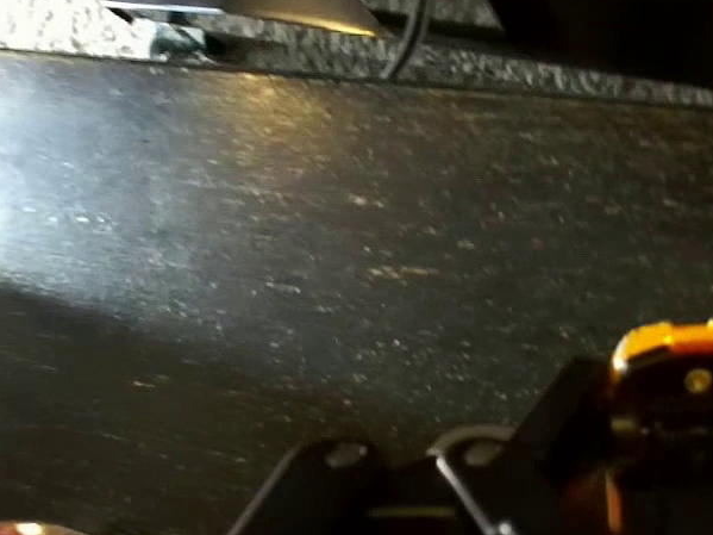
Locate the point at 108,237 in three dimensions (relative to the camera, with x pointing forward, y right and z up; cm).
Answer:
(32.4, -8.3, 1.0)

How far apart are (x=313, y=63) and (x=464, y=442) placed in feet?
1.959

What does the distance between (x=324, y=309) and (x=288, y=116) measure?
0.067m

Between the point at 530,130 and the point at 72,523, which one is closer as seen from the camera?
the point at 530,130

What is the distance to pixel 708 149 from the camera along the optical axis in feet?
0.785

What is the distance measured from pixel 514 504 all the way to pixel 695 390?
0.053 m

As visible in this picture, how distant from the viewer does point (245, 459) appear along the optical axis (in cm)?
28.3

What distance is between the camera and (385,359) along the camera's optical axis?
10.62 inches

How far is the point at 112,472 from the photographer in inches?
11.93

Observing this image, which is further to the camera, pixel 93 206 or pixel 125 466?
pixel 93 206

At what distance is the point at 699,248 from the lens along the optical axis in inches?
9.25

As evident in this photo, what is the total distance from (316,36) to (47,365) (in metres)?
0.441

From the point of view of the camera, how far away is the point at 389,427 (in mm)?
265

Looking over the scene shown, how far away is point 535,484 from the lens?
0.363 feet

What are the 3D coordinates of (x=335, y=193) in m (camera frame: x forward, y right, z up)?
(0.289, -0.006, 0.024)

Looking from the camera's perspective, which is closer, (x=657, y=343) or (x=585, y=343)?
(x=657, y=343)

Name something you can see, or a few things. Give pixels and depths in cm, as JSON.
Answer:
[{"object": "dark tabletop", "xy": [463, 263], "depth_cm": 26.5}]

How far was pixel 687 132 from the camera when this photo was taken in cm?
24.3
